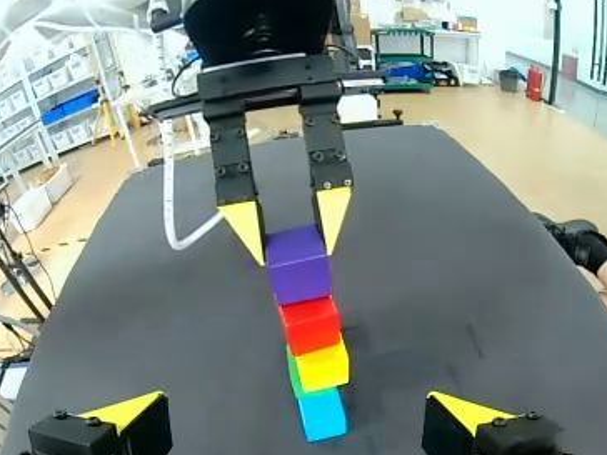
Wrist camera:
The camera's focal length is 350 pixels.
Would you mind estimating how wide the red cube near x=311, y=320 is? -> about 31 millimetres
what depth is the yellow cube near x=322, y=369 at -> about 203 millimetres
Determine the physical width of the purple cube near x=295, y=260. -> about 30 millimetres
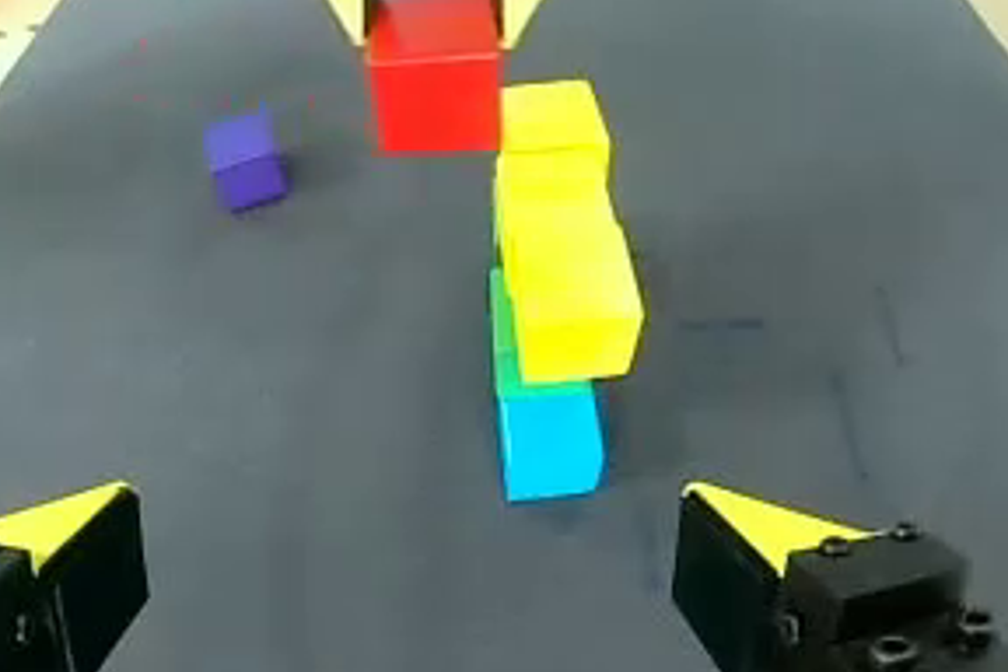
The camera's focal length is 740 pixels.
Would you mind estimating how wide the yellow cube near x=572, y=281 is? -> about 31 millimetres
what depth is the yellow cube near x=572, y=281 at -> about 185 millimetres
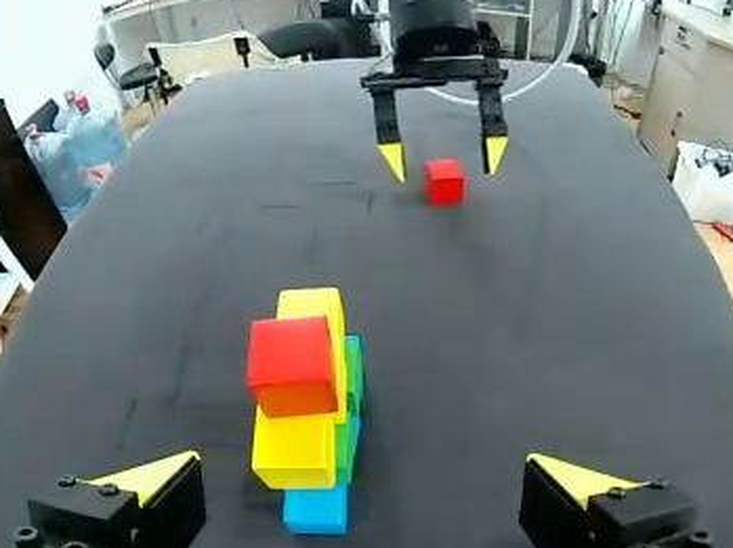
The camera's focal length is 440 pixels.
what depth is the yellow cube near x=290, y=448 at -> about 167 millimetres
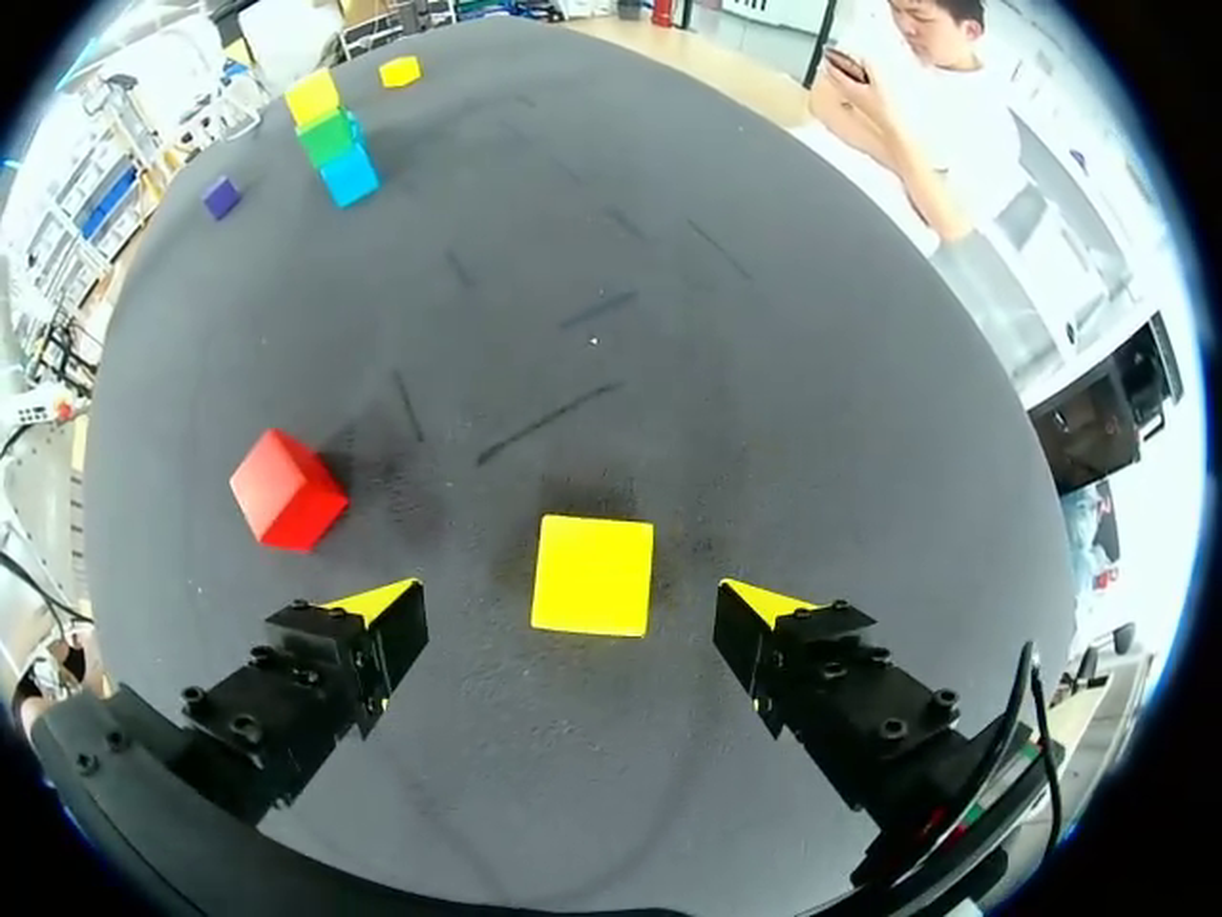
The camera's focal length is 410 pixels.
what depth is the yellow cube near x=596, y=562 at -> about 99 millimetres
